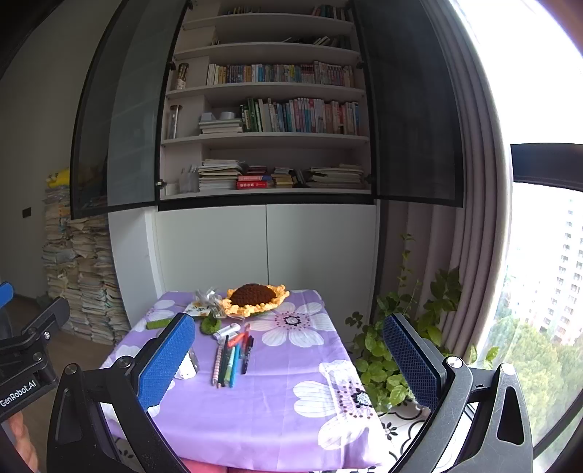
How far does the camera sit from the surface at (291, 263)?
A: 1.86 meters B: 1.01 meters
B
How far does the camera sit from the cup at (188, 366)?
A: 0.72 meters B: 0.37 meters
B
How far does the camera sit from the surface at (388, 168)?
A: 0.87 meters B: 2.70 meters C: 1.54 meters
A
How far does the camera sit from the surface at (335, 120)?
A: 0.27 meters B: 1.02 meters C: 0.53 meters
B
